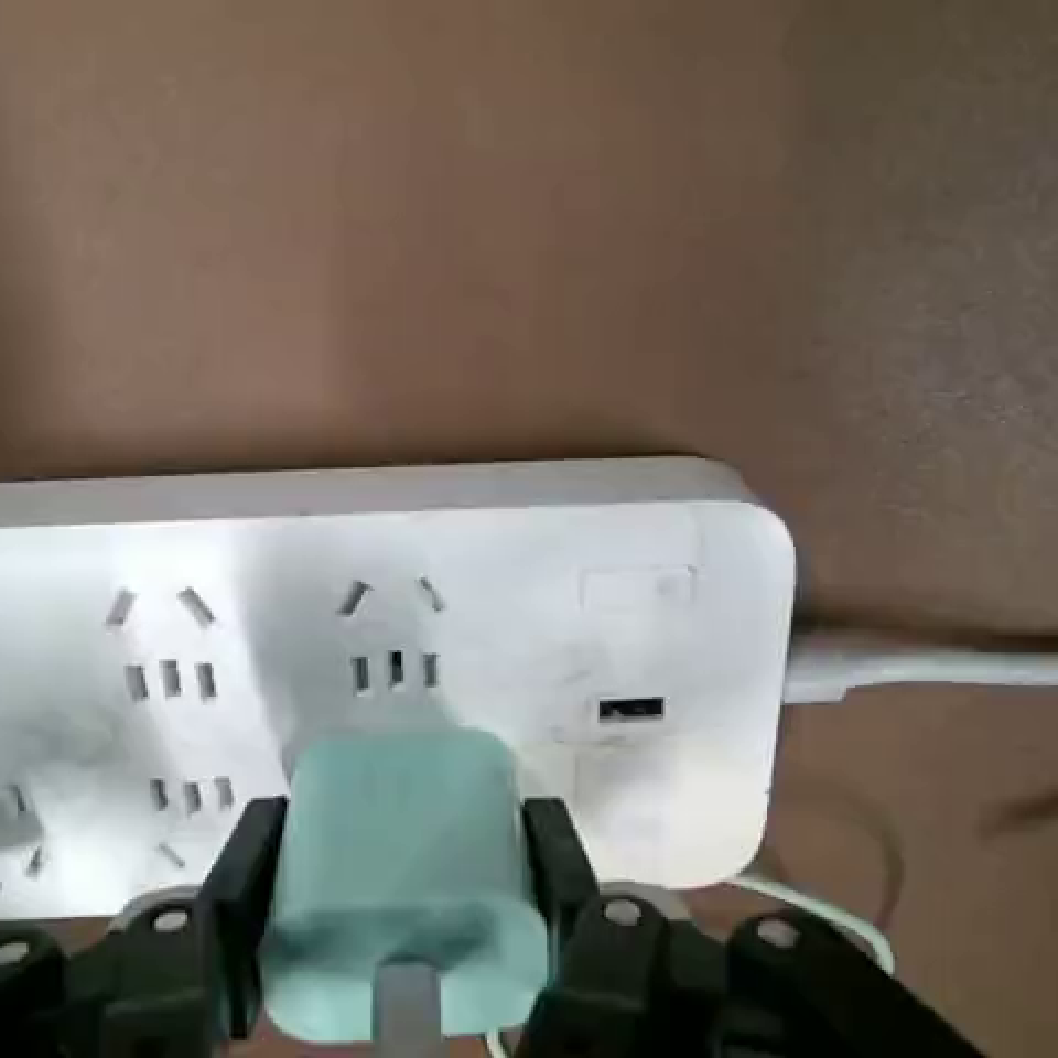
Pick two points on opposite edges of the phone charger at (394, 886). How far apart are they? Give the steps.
Actual span: about 3.8 cm
Edge pixels: (273, 891), (528, 881)
Span in pixels = sqrt((528 - 273)^2 + (891 - 881)^2) = 255 px
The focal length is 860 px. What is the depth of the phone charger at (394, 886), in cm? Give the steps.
Depth = focal length * actual span / span in pixels = 860 * 3.8 / 255 = 12.8 cm
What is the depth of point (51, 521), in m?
0.146
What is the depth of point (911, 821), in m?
0.210
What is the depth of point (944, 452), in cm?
17.6
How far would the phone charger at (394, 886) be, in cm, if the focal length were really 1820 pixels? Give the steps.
Depth = focal length * actual span / span in pixels = 1820 * 3.8 / 255 = 27.1 cm
